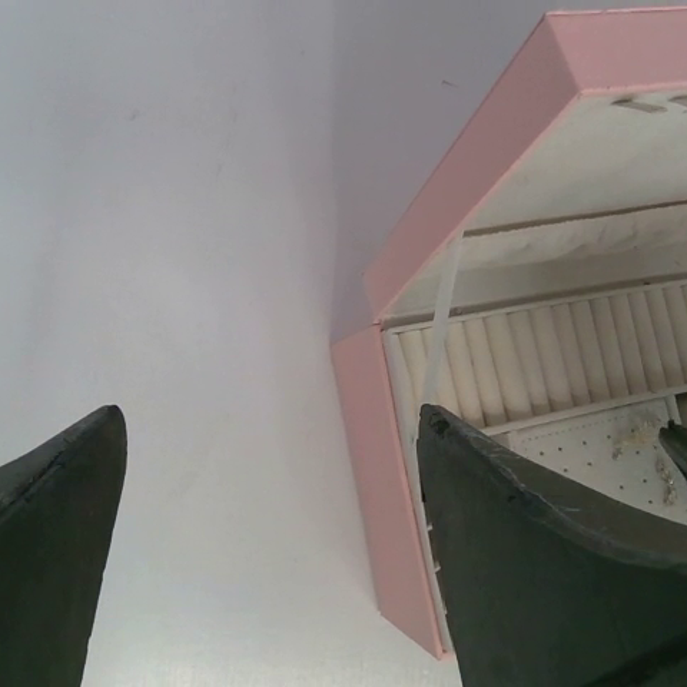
Along where the gripper points, the separation between its tips and the box located at [671, 129] is 11.9 centimeters.
The lateral move that lines the hand up with the box located at [671, 129] is 14.5 centimeters right.
